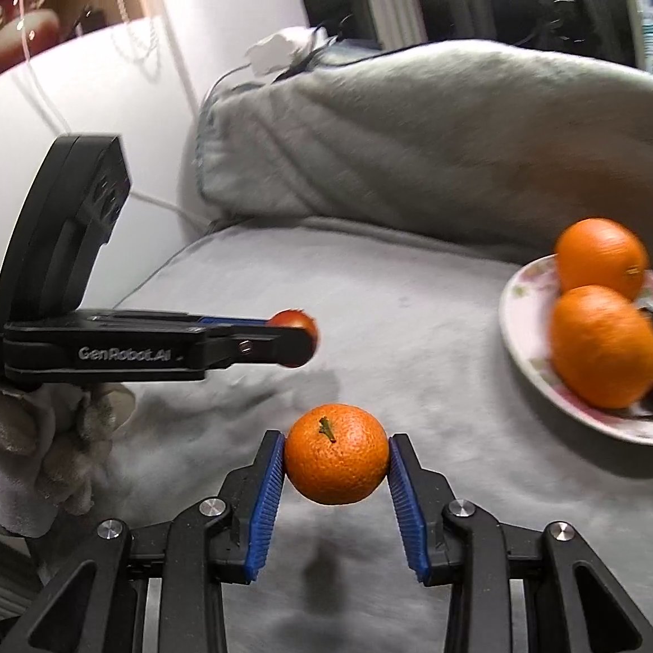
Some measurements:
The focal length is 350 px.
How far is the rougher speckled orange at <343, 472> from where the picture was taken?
From the viewpoint of this photo, the rougher speckled orange at <343, 472> is 10.2cm away.

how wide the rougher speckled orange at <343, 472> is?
The rougher speckled orange at <343, 472> is roughly 3.4cm across.

